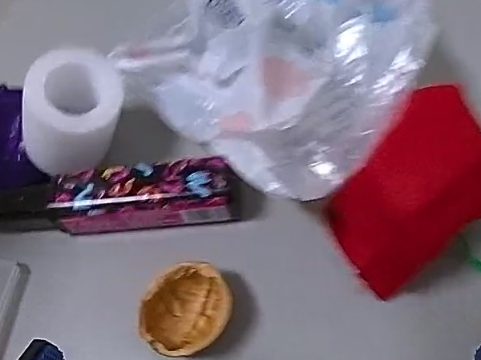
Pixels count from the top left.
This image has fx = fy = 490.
[request] In the wrist camera image, which vertical direction is the brown shell from the red cloth at (436, 175)? Reply with down or up.
[reply] down
[request] To reach the brown shell, which way would the red cloth at (436, 175) need to slide across the image, right or left?
[reply] left
[request] width of the brown shell less than 70 mm?
[reply] yep
